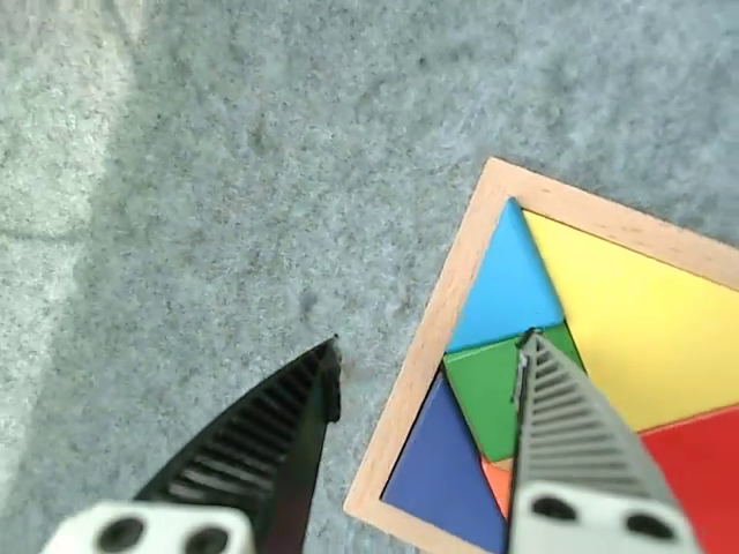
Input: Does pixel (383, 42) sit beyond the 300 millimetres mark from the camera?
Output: no
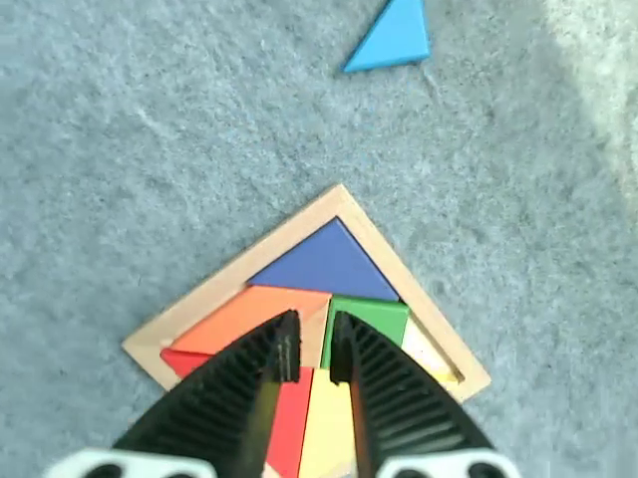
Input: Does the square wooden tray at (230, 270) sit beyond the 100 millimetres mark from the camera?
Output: yes
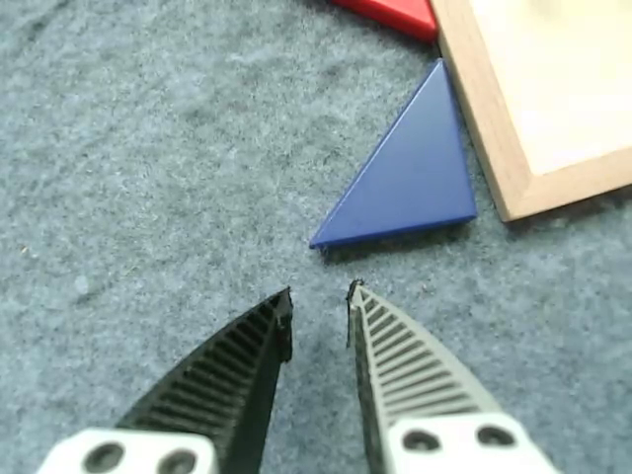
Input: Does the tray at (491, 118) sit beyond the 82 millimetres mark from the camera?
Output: yes
